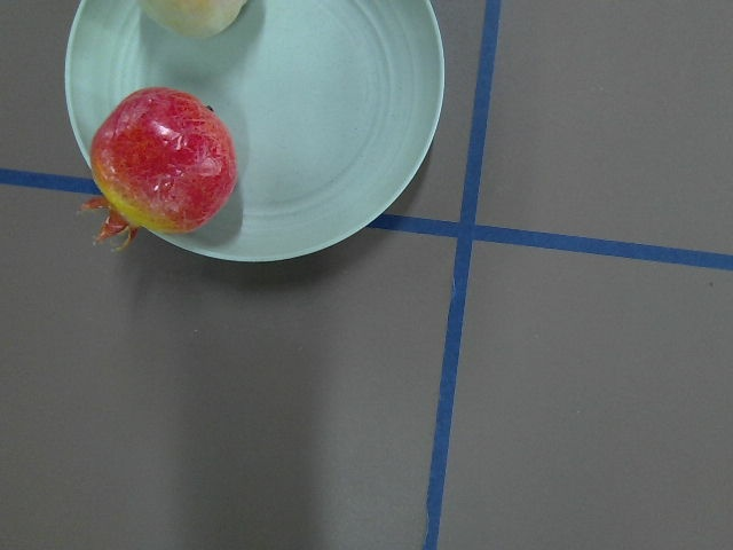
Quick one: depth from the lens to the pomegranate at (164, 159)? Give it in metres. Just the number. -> 0.273
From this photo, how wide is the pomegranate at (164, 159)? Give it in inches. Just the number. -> 3.0
